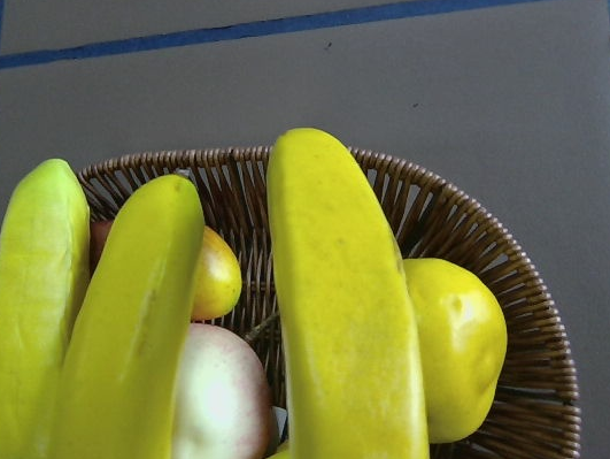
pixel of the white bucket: no white bucket in view
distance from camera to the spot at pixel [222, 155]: 27.1 centimetres
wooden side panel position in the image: not in the image
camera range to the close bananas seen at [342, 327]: 12.1 centimetres
